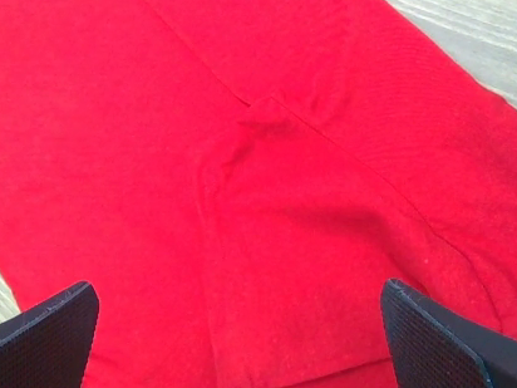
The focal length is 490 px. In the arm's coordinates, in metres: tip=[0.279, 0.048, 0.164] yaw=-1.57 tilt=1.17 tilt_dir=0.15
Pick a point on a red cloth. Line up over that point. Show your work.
Red cloth: pixel (178, 117)
Spot straight below the gripper: (333, 325)
Error right in the image ≈ -0.104 m
Error up in the image ≈ 0.151 m
Image right, in the arm's axes = (cos(yaw), sin(yaw)) = (cos(-1.57), sin(-1.57)) = (0.001, -1.000)
Image up, in the arm's axes = (-sin(yaw), cos(yaw)) = (1.000, 0.001)
Move = error right * image right + error up * image up = -0.104 * (0.001, -1.000) + 0.151 * (1.000, 0.001) = (0.151, 0.104) m
Target = tip + move = (0.279, 0.048) + (0.151, 0.104) = (0.430, 0.152) m
Distance to move = sqrt(0.151^2 + 0.104^2) = 0.183 m
Lined up to begin with (within 0.02 m)? 0.183 >= 0.02, so no
